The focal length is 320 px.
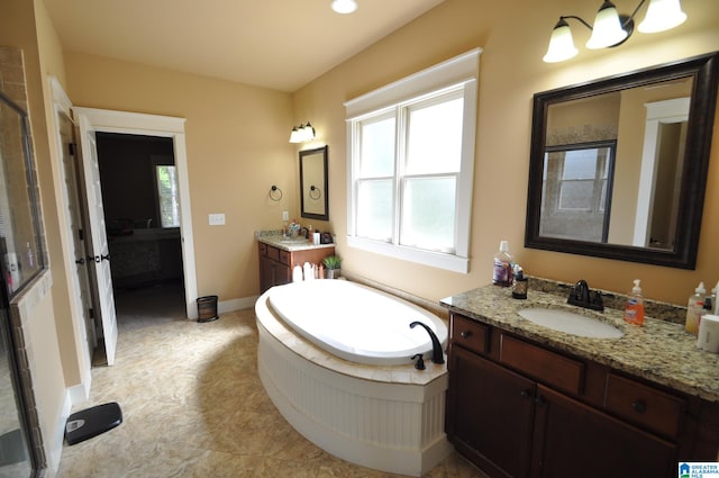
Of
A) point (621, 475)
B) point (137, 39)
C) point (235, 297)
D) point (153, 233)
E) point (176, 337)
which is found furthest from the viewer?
point (153, 233)

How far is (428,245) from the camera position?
2582mm

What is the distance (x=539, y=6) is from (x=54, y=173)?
3.07m

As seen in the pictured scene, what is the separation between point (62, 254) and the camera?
2.13m

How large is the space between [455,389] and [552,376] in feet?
1.78

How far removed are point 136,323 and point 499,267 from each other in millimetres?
3882

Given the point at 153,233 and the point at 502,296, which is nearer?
the point at 502,296

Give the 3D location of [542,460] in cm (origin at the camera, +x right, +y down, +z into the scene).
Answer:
(77, 94, 137)

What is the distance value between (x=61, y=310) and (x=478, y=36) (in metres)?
3.27

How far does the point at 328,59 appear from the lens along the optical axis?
10.3ft

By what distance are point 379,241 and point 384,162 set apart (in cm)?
72

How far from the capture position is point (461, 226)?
222 centimetres

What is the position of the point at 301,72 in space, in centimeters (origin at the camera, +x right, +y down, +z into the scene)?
(-62, -179, 349)

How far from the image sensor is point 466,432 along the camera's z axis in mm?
1692

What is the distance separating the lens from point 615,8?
133 centimetres

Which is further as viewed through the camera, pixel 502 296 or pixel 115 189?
pixel 115 189

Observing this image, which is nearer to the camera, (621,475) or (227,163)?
(621,475)

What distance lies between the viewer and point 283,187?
4273 millimetres

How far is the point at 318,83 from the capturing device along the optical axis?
3637mm

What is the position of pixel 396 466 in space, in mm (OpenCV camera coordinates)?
(193, 1201, 1715)

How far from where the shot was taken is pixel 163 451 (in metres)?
1.89

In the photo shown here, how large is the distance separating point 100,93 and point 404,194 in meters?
3.07

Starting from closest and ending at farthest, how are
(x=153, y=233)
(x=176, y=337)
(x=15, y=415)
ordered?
(x=15, y=415), (x=176, y=337), (x=153, y=233)
